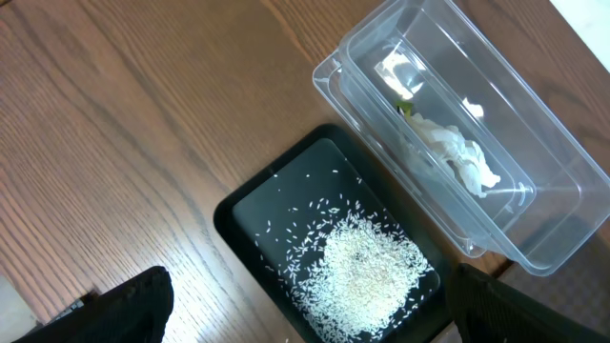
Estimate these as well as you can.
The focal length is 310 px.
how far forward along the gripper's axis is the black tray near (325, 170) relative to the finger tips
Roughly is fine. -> Roughly 29 cm ahead of the tips.
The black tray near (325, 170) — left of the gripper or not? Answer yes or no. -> no
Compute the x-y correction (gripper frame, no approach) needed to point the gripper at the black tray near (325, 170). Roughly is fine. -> Move the gripper 2 cm to the right and 10 cm down.
